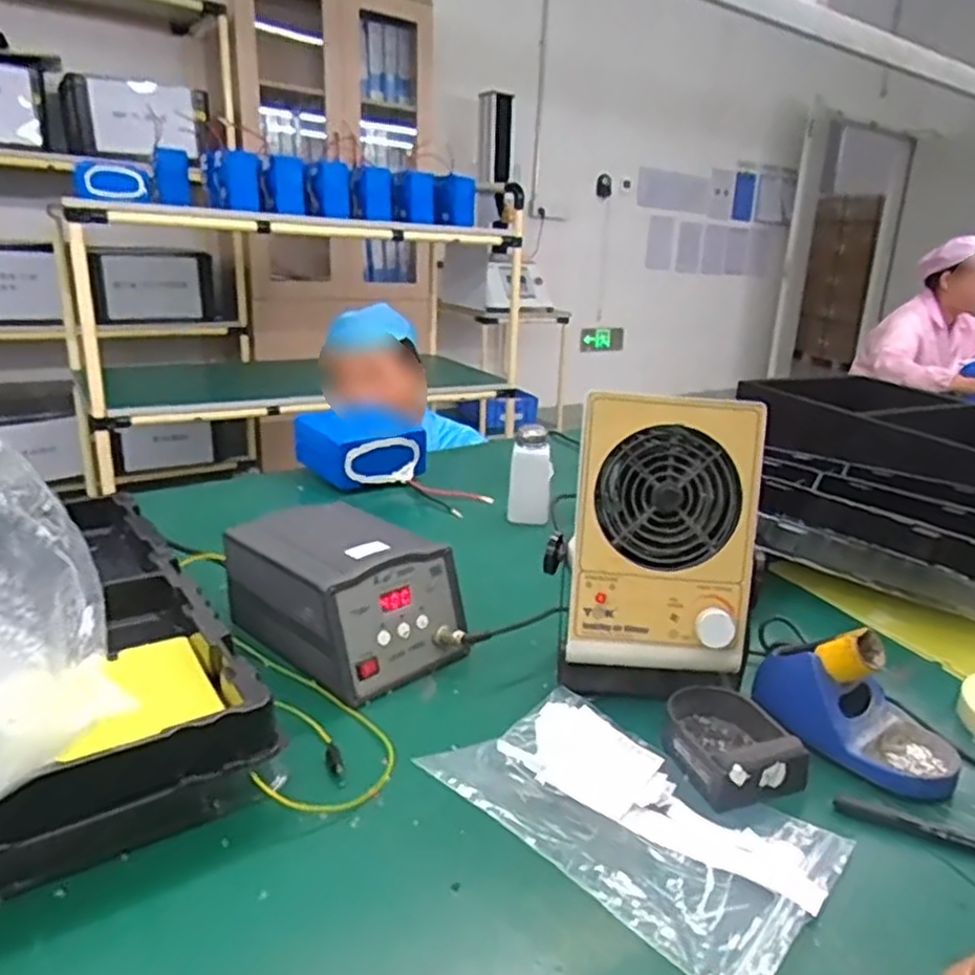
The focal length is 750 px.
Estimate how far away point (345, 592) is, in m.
0.63
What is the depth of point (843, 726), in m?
0.54
